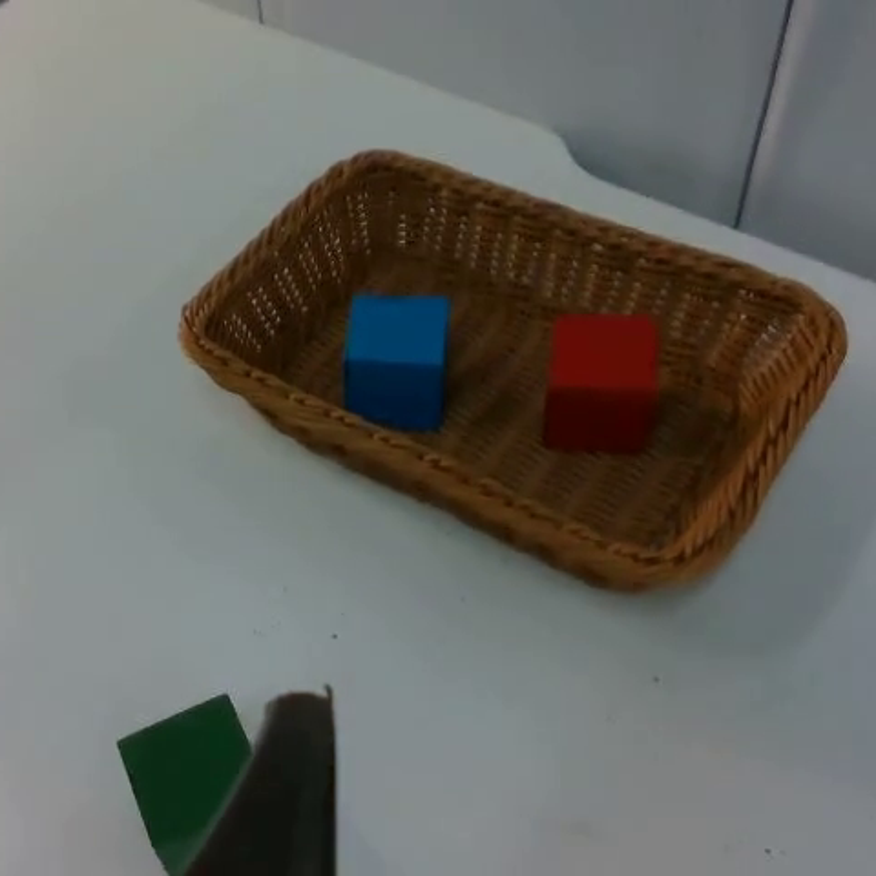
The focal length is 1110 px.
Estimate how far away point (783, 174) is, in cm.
65.9
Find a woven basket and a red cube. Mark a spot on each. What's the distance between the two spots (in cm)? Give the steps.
Woven basket: at (393, 223), depth ≈ 66.0 cm
Red cube: at (603, 365), depth ≈ 53.4 cm
Gap across the image ≈ 13.1 cm
Depth gap = 66.0 - 53.4 = 12.6 cm
Straight-line distance = √(gap across the image² + depth gap²) = √(13.1² + 12.6²) = 18.2 cm
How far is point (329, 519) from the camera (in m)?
0.572
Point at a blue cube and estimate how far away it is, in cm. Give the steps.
Position in the image: (396, 336)
Opposite edges: (344, 358), (445, 364)
Apparent size = √((445 - 344)² + (364 - 358)²) = 101 px
Physical size ≈ 4.9 cm
Distance = focal length × physical size / apparent size = 1110 × 4.9 / 101 = 53.9 cm
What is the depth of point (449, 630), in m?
0.523
